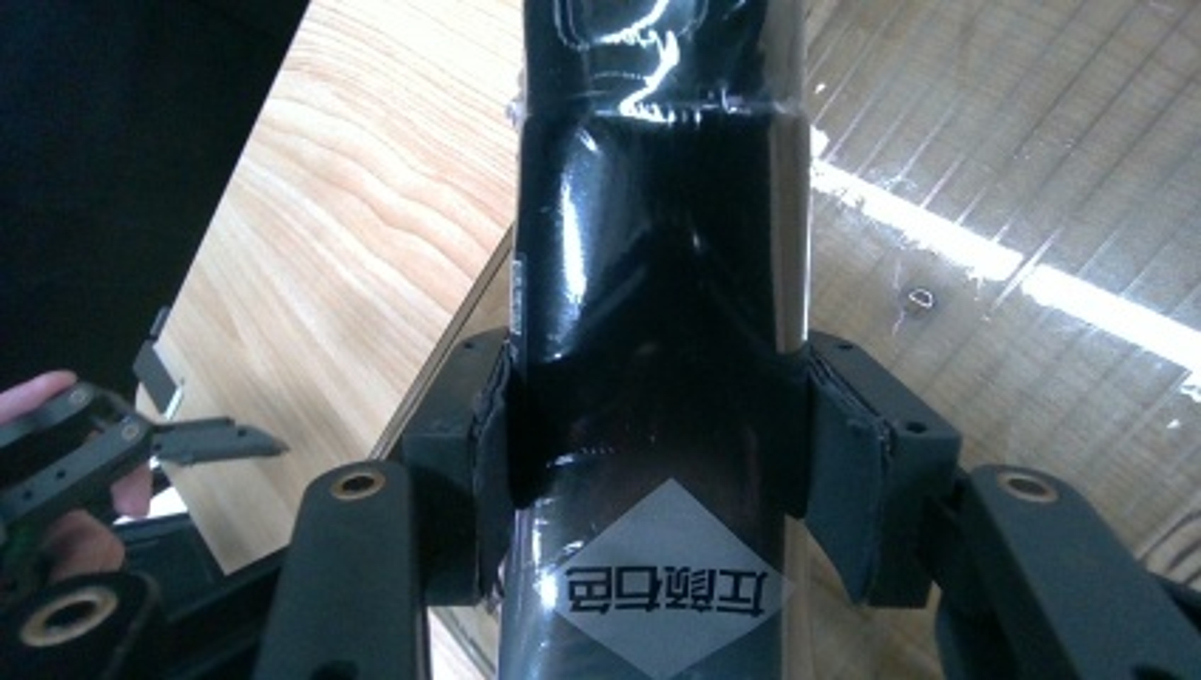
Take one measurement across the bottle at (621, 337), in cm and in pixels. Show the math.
True span ≈ 3.9 cm
Edges: (511, 334), (799, 344)
Span in pixels = √((799 − 511)² + (344 − 334)²) = 288 px
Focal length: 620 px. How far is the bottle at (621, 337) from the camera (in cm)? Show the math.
Distance = focal length × true span ÷ span in pixels = 620 × 3.9 ÷ 288 = 8.4 cm
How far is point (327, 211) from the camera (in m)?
0.298
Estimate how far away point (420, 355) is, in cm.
26.3
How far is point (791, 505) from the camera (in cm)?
8.3
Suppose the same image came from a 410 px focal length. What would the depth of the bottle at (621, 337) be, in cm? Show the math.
Distance = focal length × true span ÷ span in pixels = 410 × 3.9 ÷ 288 = 5.6 cm
